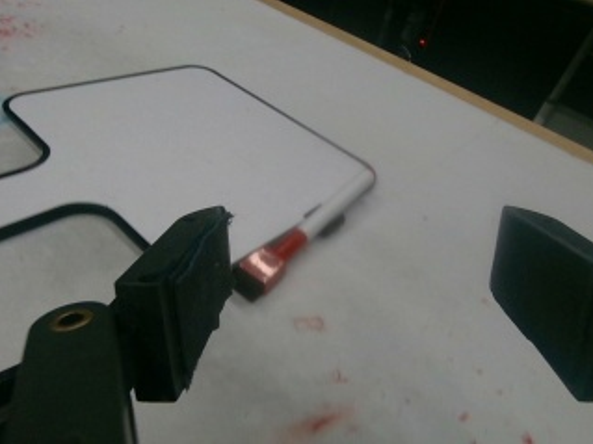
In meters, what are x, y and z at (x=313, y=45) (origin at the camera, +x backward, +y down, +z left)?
(-0.474, -0.208, -0.020)

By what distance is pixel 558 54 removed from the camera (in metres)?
1.371

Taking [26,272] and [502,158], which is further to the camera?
[502,158]

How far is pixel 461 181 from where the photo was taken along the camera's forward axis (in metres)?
0.306

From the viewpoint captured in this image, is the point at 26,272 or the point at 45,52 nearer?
the point at 26,272

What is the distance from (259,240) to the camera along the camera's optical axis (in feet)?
0.702

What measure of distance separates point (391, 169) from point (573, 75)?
1.469m

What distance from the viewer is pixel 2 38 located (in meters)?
0.345

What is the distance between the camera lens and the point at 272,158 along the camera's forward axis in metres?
0.275

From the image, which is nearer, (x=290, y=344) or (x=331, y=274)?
(x=290, y=344)

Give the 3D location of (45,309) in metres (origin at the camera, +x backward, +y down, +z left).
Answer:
(-0.171, 0.035, 0.100)

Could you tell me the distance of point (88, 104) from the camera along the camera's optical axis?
286mm

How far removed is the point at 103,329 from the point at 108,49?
14.58 inches

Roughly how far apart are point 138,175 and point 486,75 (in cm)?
175.5

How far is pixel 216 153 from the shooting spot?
26.8cm

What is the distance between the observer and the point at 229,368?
16.4cm

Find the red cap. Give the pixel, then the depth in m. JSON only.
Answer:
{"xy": [264, 264], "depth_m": 0.194}

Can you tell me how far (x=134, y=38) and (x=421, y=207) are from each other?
315 mm
